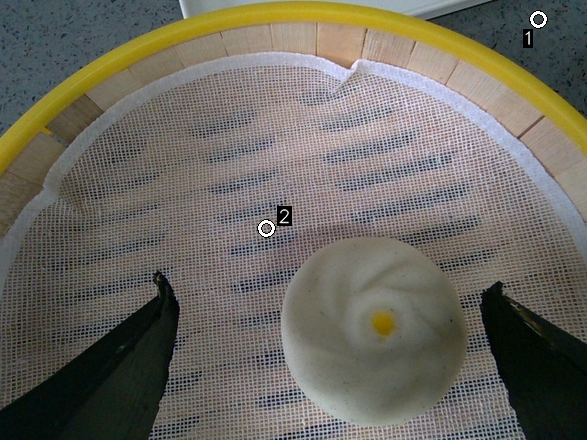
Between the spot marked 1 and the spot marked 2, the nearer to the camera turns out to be the spot marked 2.
